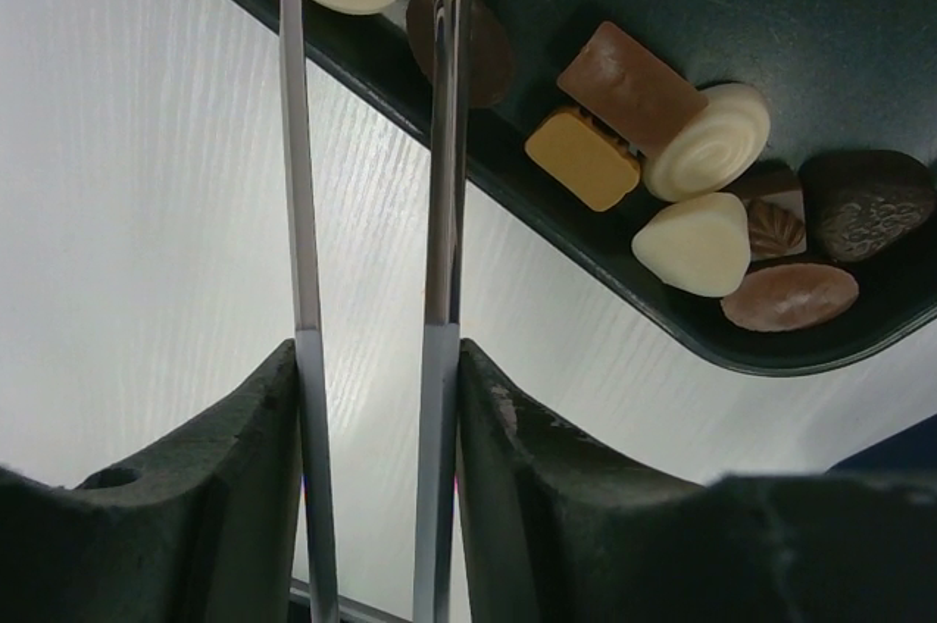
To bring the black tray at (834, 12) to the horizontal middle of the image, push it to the left.
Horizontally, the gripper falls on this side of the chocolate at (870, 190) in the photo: left
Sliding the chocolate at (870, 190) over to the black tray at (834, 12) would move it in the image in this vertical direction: up.
